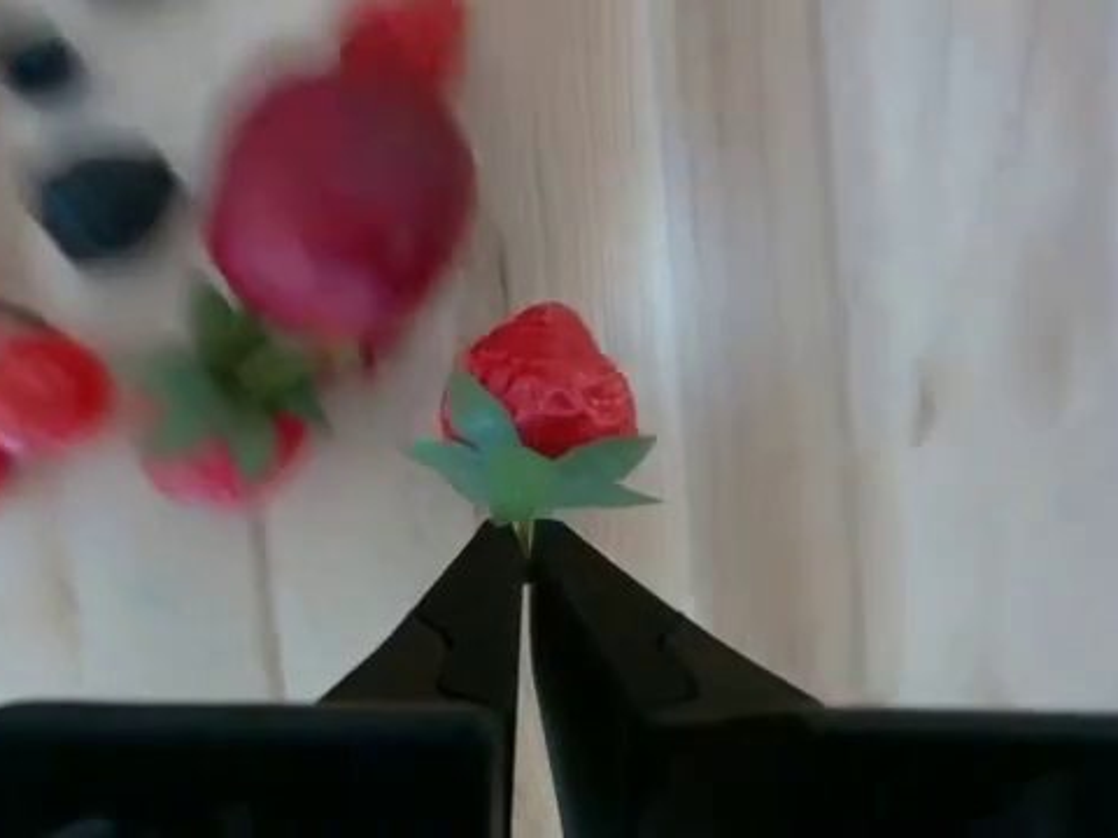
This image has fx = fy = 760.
- Ignoring the half of the frame that the dark berry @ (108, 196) is missing from, which half remains to look at, left or right?
= left
- Which side of the dark berry would you tap to send it toward the middle of the picture, right or left?
= left
